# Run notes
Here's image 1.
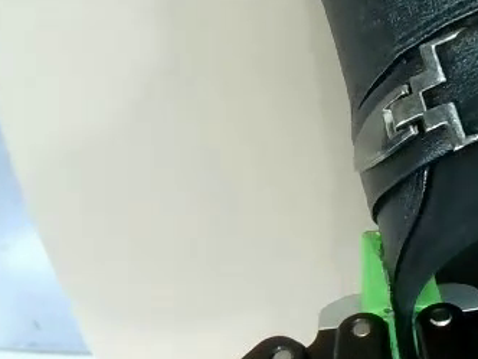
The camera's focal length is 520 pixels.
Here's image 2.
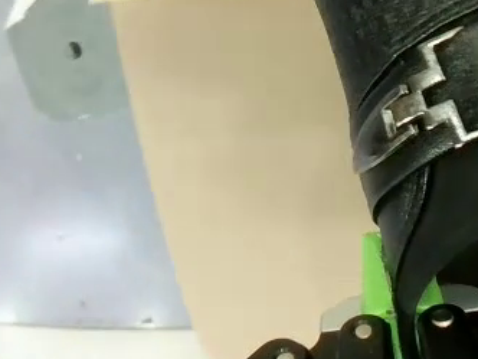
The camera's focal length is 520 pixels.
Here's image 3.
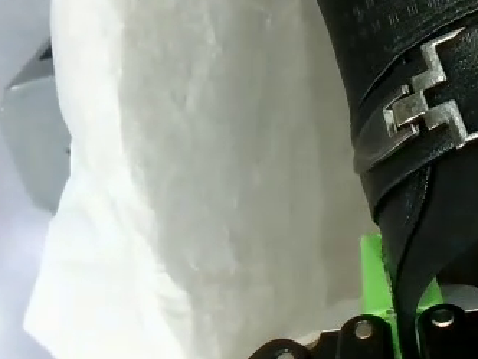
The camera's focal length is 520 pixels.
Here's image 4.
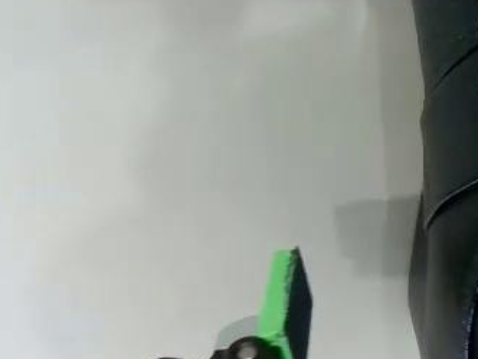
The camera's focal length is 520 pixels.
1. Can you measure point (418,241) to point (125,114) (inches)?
approx. 4.3 in
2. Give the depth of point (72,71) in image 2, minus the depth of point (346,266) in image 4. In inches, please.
31.3 in
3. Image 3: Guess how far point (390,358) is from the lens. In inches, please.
approx. 4.1 in
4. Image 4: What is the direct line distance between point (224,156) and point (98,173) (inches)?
approx. 1.7 in
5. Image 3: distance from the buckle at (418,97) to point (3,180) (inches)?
approx. 58.4 in
